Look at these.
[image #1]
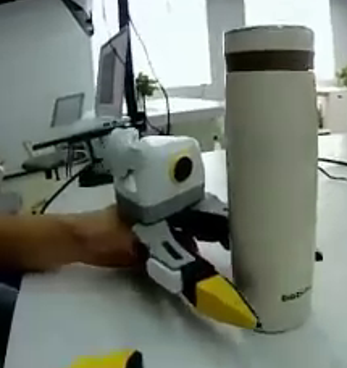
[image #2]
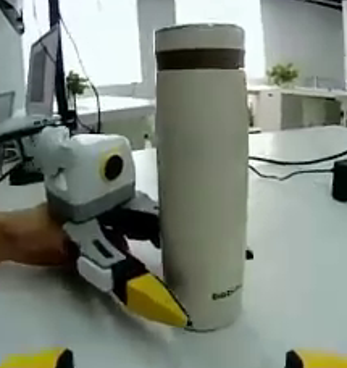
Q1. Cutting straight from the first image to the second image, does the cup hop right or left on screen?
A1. Left

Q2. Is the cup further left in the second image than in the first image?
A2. Yes

